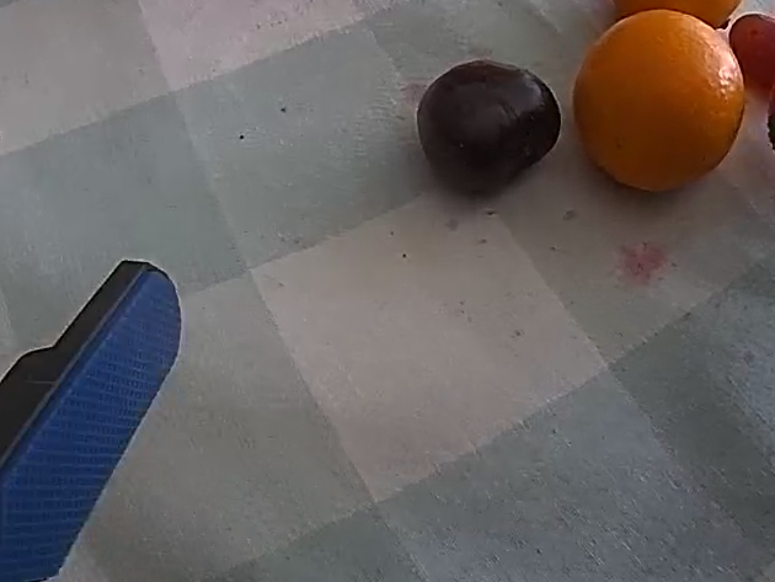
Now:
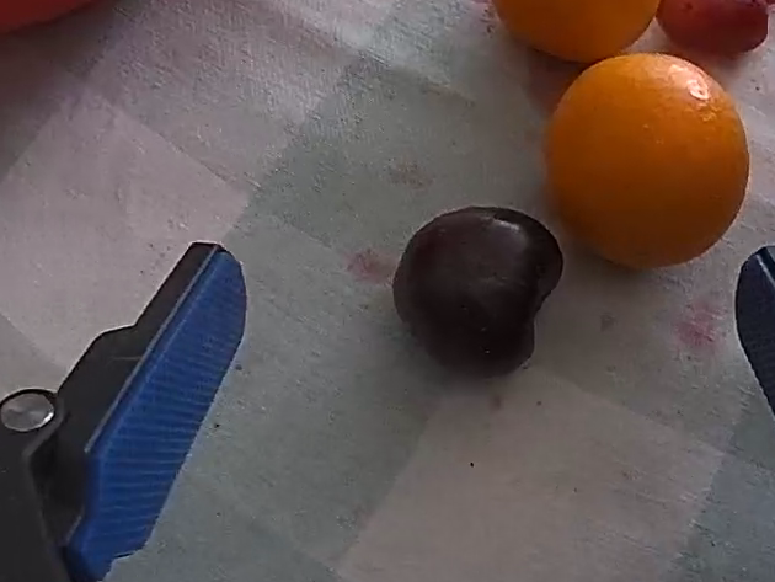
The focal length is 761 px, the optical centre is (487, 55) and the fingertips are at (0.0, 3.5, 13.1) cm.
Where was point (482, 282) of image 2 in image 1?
[493, 110]
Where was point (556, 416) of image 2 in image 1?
[489, 257]
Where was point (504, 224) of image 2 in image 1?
[532, 84]
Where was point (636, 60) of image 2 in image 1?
[678, 18]
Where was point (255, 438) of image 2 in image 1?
[259, 156]
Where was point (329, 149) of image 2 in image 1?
[436, 13]
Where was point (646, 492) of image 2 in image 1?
[524, 356]
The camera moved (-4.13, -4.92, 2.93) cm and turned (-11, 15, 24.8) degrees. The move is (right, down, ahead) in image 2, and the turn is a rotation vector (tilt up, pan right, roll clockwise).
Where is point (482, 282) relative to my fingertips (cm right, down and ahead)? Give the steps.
Match in image 1: (493, 110)
Lens distortion: small
Corrected for the turn = (493, 110) rotated by (11, -15, -24.8) degrees = (287, 3)
Shift in y = 3 - 282 = -279 px
Pixels from centre = 3 - 55 = -52 px
Depth = (focal length * move down - pixels from centre * move ahead) / shift = (761 * (-4.92) - (-52) * 2.93) / (-279) = (-3744.12 - (-152.36)) / (-279) = -3591.76 / (-279) = 12.9 cm
Right of the camera: about -0.1 cm
Down from the camera: about 4.0 cm
From the fingertips = (right, down, depth) - fingertips = (-0.1, 4.0, 12.9) - (0.0, 3.5, 13.1) = (-0.1, 0.5, -0.2) cm
Would closing now pinch that exact spot? yes
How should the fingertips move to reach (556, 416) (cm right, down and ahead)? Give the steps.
Match in image 1: (489, 257)
Lens distortion: too large to triangulate
Depth by eye: about 13.0 cm
Right of the camera: about 1.3 cm
Down from the camera: about 6.7 cm
From the fingertips = (right, down, depth) - fingertips = (1.3, 6.7, 13.0) - (0.0, 3.5, 13.1) = (1.3, 3.2, -0.1) cm
Would closing now pinch that exact spot? no
